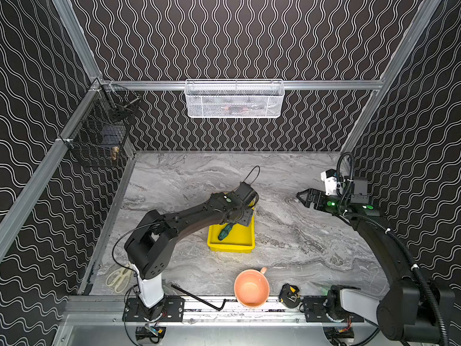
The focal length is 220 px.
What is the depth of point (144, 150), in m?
1.271
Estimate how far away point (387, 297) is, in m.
0.447
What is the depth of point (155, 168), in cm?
116.2
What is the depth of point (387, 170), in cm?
92.6
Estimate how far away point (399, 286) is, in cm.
41.5
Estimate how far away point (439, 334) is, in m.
0.358
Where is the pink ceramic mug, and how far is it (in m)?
(251, 287), 0.802 m
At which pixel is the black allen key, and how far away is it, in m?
(219, 308), 0.763 m
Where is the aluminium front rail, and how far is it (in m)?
(379, 312), 0.467 m
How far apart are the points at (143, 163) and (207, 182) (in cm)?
37.0
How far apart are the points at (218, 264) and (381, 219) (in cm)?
56.4
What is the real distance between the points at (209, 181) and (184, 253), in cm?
36.5
